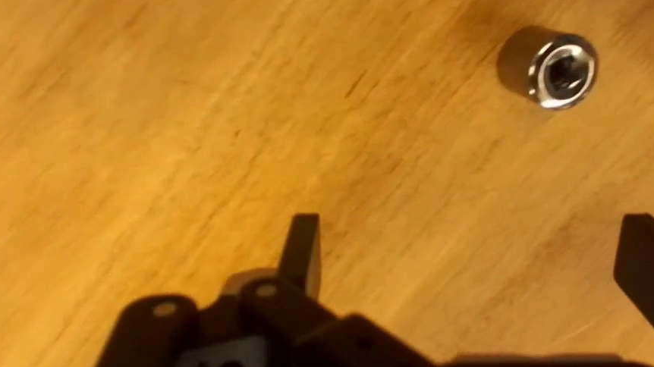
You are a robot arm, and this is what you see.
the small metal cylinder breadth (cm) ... 4
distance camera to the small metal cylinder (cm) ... 19
